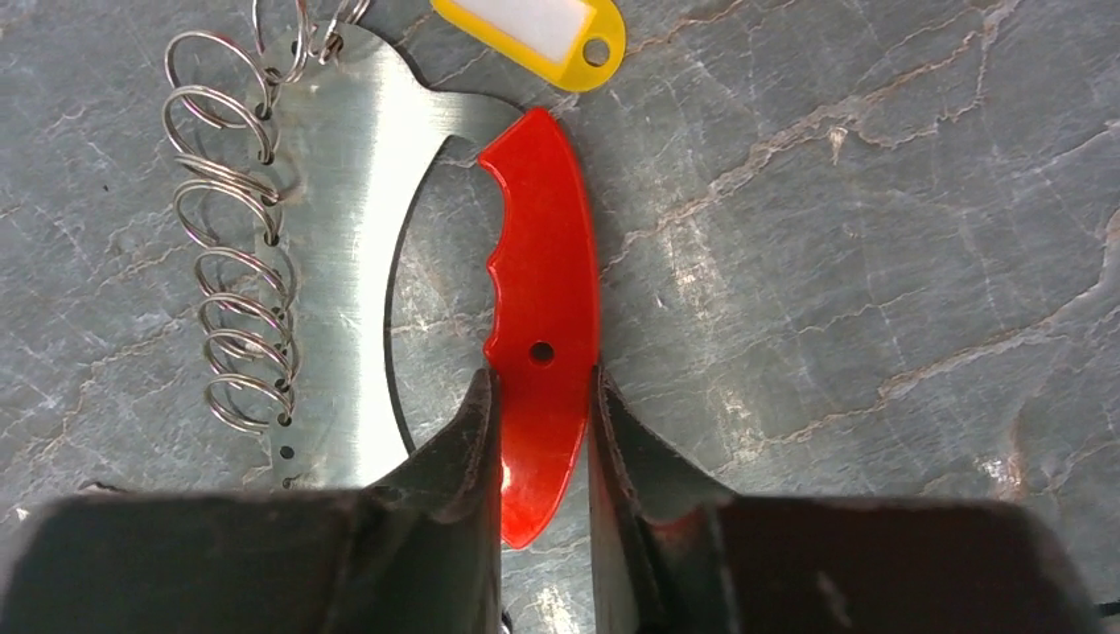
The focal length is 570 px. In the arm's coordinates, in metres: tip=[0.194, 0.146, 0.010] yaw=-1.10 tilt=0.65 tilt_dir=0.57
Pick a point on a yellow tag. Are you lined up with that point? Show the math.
Yellow tag: pixel (561, 36)
Going straight down, the gripper lands at: (551, 380)
Offset right in the image ≈ 0.004 m
Offset up in the image ≈ 0.084 m
Image right, in the arm's axes = (cos(yaw), sin(yaw)) = (cos(-1.10), sin(-1.10)) = (0.454, -0.891)
Image up, in the arm's axes = (-sin(yaw), cos(yaw)) = (0.891, 0.454)
Move = offset right × image right + offset up × image up = 0.004 × (0.454, -0.891) + 0.084 × (0.891, 0.454) = (0.077, 0.035) m
New position = tip + move = (0.194, 0.146) + (0.077, 0.035) = (0.271, 0.181) m
Length of the move = √(0.077² + 0.035²) = 0.085 m
Lined up (within 0.02 m)? 0.085 ≥ 0.02, so no
